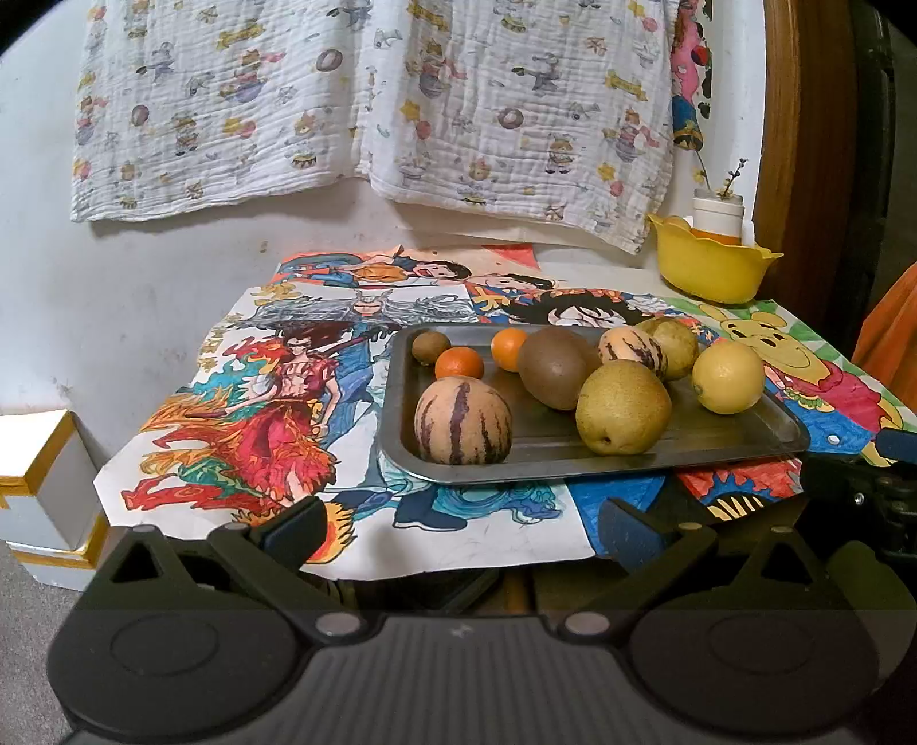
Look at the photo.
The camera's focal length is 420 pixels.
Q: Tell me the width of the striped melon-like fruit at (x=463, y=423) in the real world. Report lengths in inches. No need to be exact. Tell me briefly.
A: The striped melon-like fruit at (x=463, y=423) measures 2 inches across.
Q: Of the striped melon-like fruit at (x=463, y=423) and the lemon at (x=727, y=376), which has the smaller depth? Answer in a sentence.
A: Of the striped melon-like fruit at (x=463, y=423) and the lemon at (x=727, y=376), nearest the camera position is the striped melon-like fruit.
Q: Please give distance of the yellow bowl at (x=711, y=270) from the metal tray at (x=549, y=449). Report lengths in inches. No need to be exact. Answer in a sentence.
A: The straight-line distance between the yellow bowl at (x=711, y=270) and the metal tray at (x=549, y=449) is 17 inches.
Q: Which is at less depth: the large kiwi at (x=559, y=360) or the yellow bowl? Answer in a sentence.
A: Depth-wise, of the large kiwi at (x=559, y=360) and the yellow bowl, the nearer is the large kiwi.
